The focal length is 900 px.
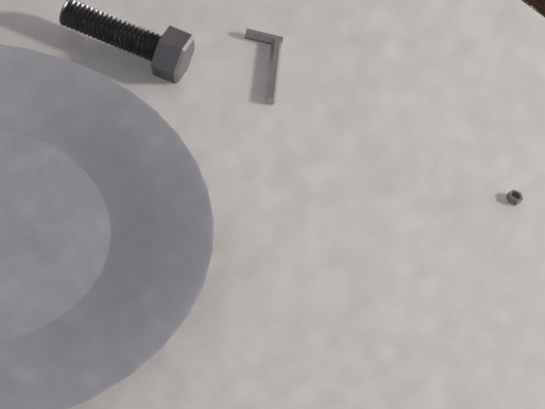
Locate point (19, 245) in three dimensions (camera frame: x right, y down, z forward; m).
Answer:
(-0.139, 0.023, 0.505)

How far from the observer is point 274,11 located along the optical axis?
70.3cm

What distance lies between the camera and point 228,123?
61.1 cm

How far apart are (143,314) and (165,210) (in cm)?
7.5

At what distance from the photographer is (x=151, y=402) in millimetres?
465

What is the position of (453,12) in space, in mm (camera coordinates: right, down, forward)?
(154, -163, 759)

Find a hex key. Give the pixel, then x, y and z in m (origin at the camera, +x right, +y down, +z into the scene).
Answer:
[272, 62], at (0.000, -0.102, 0.651)

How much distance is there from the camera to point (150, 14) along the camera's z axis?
66.6cm

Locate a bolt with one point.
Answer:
[133, 39]

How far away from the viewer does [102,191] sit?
54.2cm

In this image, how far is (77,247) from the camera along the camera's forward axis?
51.3 centimetres

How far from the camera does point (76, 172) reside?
548 millimetres

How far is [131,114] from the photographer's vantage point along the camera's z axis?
569mm

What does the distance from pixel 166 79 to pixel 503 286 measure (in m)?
0.266

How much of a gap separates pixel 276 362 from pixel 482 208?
201mm
